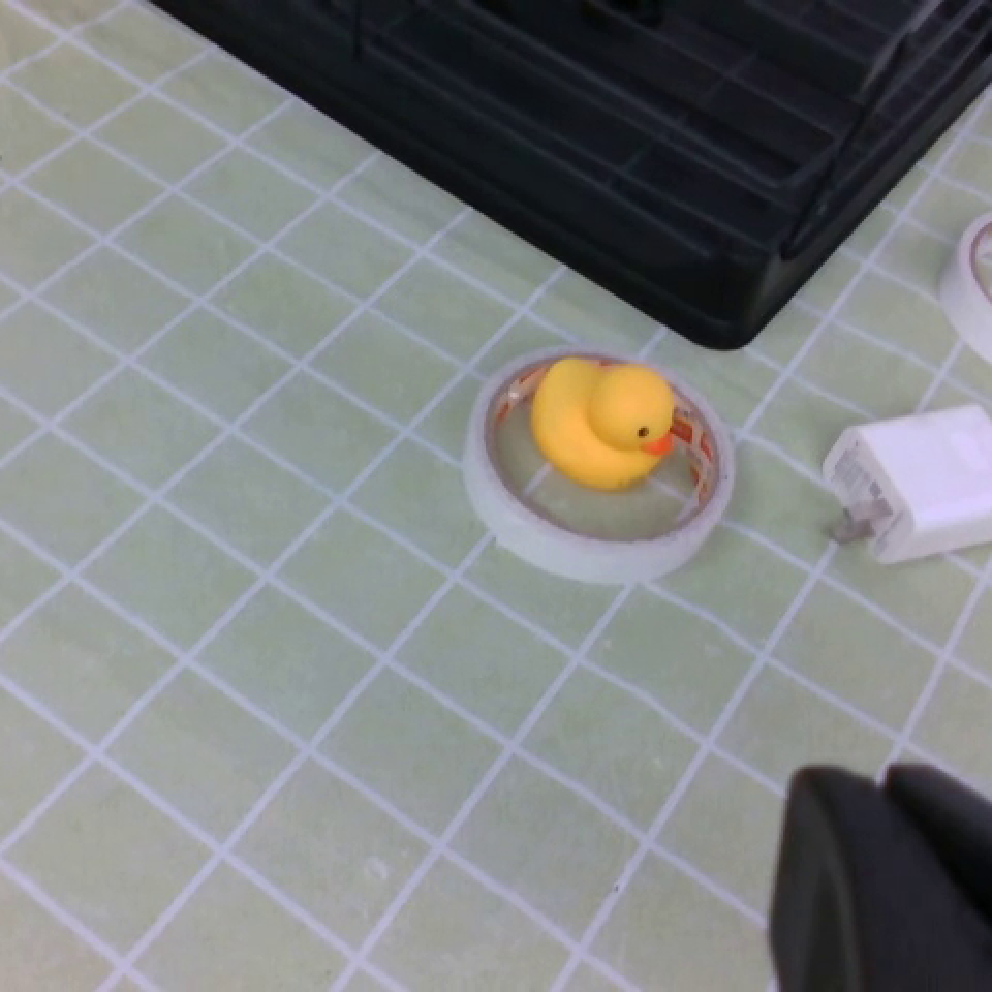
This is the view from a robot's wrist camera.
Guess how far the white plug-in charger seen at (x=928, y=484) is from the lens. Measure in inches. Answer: Estimated at 15.6 inches.
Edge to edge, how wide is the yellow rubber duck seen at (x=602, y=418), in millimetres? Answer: I'd put it at 44 millimetres.
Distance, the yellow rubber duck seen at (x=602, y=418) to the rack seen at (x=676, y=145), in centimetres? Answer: That's roughly 14.4 centimetres.
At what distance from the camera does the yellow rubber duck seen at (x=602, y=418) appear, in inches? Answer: I'd estimate 15.4 inches.
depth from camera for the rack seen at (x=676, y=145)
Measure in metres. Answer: It's about 0.473 metres away.
